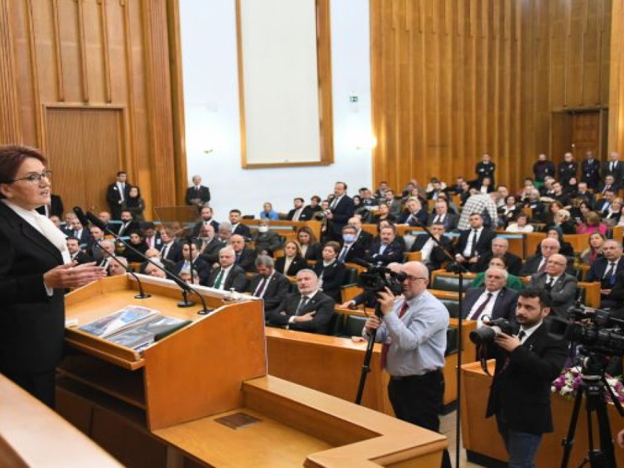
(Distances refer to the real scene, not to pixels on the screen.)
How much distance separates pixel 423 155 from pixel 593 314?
585 inches

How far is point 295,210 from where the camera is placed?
43.8 ft

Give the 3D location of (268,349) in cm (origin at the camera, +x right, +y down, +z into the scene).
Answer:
(-32, 86, 550)

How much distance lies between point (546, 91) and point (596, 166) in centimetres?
365

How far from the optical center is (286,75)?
49.4 ft

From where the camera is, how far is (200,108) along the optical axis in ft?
44.8

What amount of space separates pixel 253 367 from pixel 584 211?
857 centimetres

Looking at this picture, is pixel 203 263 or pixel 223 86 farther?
pixel 223 86

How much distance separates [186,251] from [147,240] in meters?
1.72

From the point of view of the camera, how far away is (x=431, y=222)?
11288mm

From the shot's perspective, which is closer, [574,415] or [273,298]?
[574,415]

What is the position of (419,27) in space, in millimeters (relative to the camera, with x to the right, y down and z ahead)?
(2499, -4801, 17231)

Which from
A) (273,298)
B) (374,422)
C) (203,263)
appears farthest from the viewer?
(203,263)

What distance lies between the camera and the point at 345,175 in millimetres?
16135

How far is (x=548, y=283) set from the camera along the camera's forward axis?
6437mm

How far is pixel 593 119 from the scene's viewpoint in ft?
61.9

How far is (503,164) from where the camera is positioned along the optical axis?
63.5 feet

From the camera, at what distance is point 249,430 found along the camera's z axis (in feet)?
7.85

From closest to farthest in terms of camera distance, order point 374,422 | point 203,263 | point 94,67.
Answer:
1. point 374,422
2. point 203,263
3. point 94,67

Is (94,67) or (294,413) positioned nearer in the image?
(294,413)

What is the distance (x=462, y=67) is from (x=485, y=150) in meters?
2.21

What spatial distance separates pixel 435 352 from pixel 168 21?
10980 mm

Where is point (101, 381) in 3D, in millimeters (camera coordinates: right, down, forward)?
(-779, 548, 2712)
